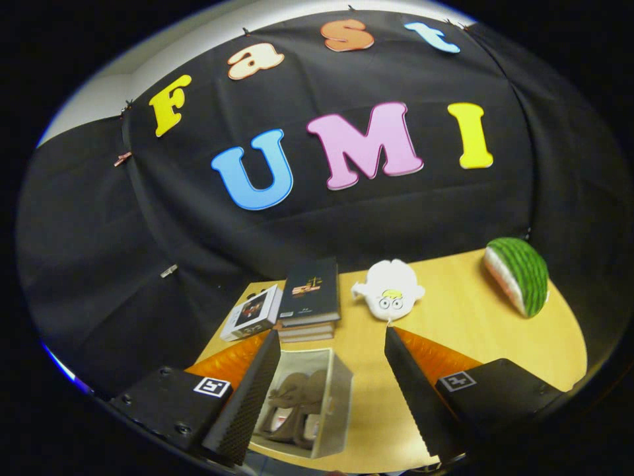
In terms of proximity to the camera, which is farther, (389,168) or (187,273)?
(187,273)

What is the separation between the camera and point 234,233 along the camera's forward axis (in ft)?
2.989

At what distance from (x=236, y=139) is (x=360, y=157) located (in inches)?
19.34

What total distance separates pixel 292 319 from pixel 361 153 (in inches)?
25.50

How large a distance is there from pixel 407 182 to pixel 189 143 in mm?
939

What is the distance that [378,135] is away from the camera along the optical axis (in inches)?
25.98

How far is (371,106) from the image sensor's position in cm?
61.0

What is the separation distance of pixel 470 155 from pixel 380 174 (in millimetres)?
382

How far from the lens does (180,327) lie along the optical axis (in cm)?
84.8

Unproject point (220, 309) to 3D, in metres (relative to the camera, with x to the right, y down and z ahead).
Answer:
(-0.523, 0.432, 1.025)

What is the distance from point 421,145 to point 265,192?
62.6 cm

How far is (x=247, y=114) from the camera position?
683 mm

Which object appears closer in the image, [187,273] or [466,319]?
[466,319]

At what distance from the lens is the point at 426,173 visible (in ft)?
2.274

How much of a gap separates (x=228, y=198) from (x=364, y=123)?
0.639 m

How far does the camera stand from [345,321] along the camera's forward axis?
1.890ft

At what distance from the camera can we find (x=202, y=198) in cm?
86.9

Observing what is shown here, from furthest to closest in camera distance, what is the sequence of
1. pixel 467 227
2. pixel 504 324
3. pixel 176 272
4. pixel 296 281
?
pixel 176 272 > pixel 467 227 > pixel 296 281 > pixel 504 324

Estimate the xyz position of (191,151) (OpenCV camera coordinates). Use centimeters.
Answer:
(-57.0, -44.5, 78.1)

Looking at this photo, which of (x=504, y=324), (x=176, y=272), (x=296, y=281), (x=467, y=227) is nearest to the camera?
(x=504, y=324)

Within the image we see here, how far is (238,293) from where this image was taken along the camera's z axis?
1.044 metres

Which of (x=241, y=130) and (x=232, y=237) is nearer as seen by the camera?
(x=241, y=130)

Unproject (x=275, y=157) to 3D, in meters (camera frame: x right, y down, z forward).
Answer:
(-0.161, -0.346, 0.756)
